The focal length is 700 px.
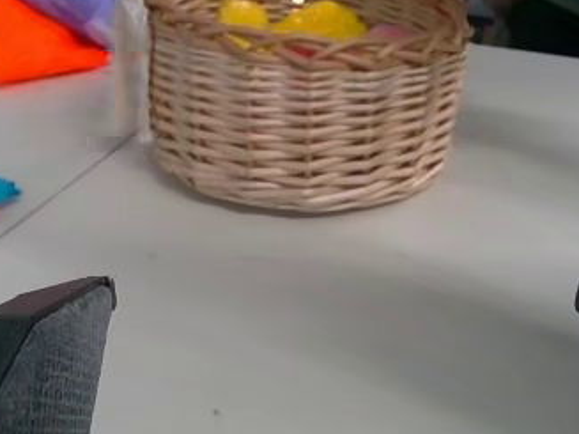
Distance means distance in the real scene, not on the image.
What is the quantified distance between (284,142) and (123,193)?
0.105m

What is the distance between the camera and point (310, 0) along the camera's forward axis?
0.507 meters

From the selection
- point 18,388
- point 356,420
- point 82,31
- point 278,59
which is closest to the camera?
point 18,388

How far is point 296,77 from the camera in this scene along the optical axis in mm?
351

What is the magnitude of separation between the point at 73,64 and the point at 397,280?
1.159 ft

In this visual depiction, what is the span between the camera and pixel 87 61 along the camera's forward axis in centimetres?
57.8

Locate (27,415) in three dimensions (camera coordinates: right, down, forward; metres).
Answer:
(-0.027, 0.020, 0.070)

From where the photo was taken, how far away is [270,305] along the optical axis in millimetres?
324

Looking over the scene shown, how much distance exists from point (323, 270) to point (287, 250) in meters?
0.025

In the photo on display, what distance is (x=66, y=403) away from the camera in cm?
8.1

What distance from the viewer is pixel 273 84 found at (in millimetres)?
353

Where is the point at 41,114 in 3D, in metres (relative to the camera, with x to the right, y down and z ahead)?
(-0.176, -0.073, 0.499)

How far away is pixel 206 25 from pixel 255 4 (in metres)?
0.131

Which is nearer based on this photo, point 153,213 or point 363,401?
point 363,401

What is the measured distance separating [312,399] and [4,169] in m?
0.259

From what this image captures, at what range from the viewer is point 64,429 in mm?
80

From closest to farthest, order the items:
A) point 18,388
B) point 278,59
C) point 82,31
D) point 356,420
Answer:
point 18,388, point 356,420, point 278,59, point 82,31

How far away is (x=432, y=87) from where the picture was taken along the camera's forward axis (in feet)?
1.272

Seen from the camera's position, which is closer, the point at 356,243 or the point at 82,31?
the point at 356,243

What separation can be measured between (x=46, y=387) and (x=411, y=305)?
0.889 feet

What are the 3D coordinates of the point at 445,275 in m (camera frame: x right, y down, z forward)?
(0.079, 0.030, 0.355)

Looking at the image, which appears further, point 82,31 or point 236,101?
point 82,31

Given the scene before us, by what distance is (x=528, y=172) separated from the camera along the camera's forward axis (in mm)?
470
